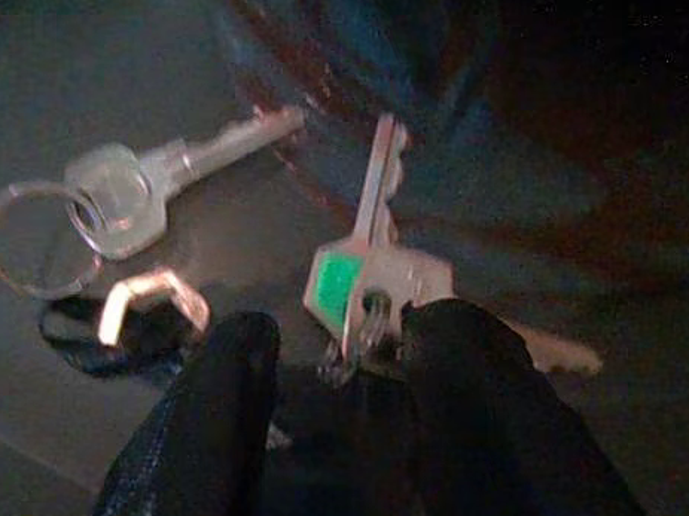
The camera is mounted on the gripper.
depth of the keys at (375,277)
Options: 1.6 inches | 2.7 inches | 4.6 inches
4.6 inches
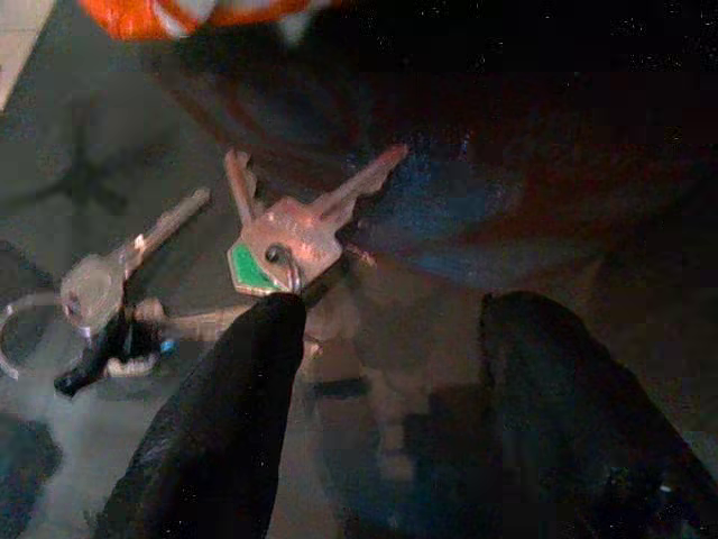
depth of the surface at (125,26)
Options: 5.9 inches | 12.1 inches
5.9 inches
